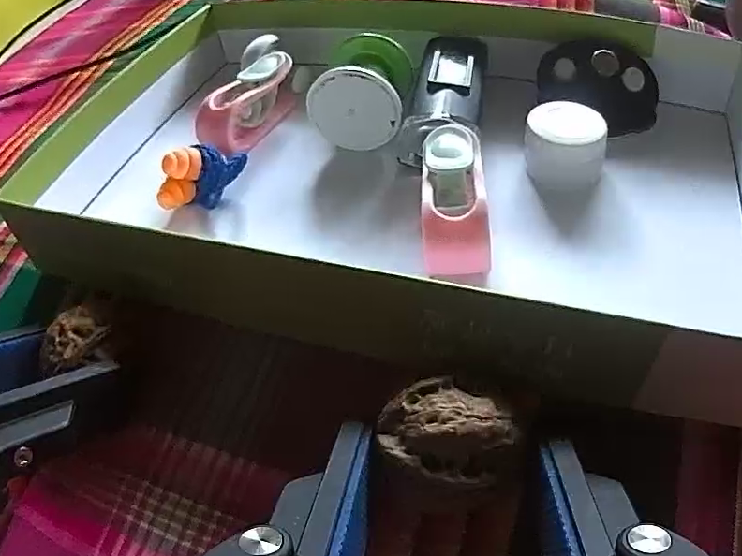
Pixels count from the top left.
**Suppose a fan blew on the white jar from the side that faces away from the centre of the picture. Which way would it get pushed, left or right?**
Left.

**Which half of the picture would contain the black disc, right or left, after a flip that keeps the top and bottom edges where they are?**
Left.

**Is the strip of image to the left of the black disc narrower than the strip to its right?**
No.

